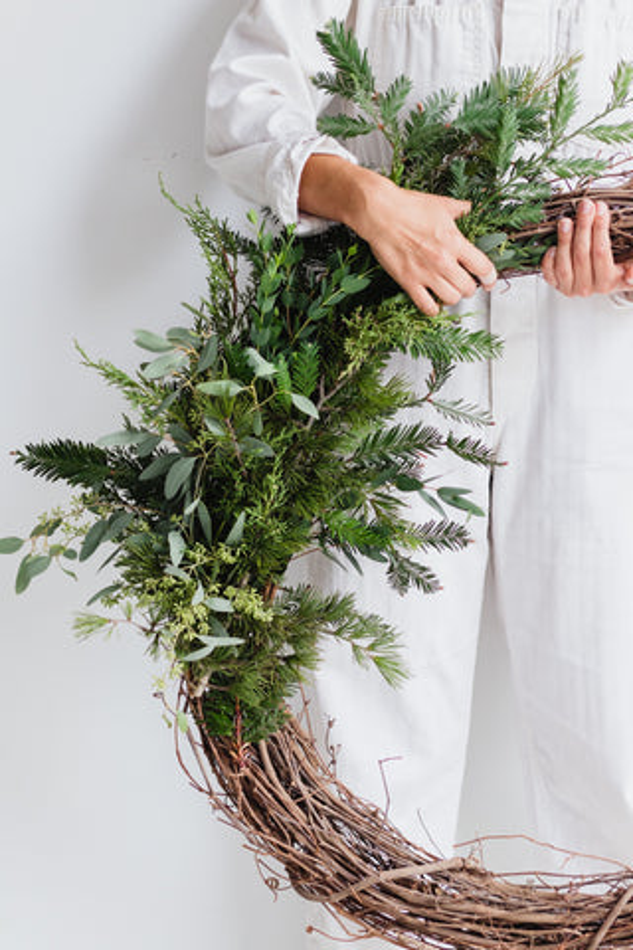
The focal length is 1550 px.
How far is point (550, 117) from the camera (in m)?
1.390
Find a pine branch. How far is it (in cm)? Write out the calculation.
Position in the image: (66, 462)
Edges: (16, 454), (111, 470)
Apparent size = √((111 − 16)² + (470 − 454)²) = 96 px
True size ≈ 8.8 cm
Distance = focal length × true size ÷ apparent size = 1550 × 8.8 ÷ 96 = 142.1 cm
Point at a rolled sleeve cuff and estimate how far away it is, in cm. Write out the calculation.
Position in the image: (291, 181)
Edges: (285, 222), (315, 135)
Apparent size = √((315 − 285)² + (222 − 135)²) = 92 px
True size ≈ 8.4 cm
Distance = focal length × true size ÷ apparent size = 1550 × 8.4 ÷ 92 = 141.5 cm
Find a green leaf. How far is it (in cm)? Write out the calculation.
Position in the image: (212, 646)
Edges: (182, 658), (240, 638)
Apparent size = √((240 − 182)² + (658 − 638)²) = 61 px
True size ≈ 5.2 cm
Distance = focal length × true size ÷ apparent size = 1550 × 5.2 ÷ 61 = 132.1 cm
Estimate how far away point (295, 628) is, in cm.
138.3
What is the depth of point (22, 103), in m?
1.671
